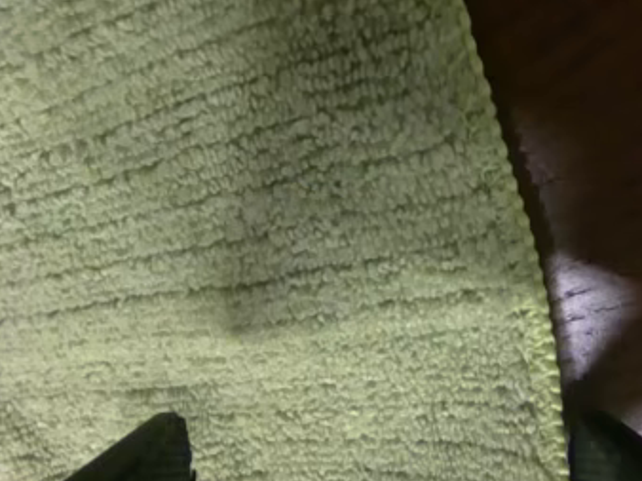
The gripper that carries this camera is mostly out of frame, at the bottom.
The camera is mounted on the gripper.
> Relative to the gripper's current aim, how far over and up or down is the cloth near column 143, row 191? Answer in cm. A rough figure will do. Count left and up as positive.
(4, 4)
> Teleop check — nudging the hand 6 centimeters forward, would it still be short of the cloth near column 143, row 191? Answer yes or no.
no
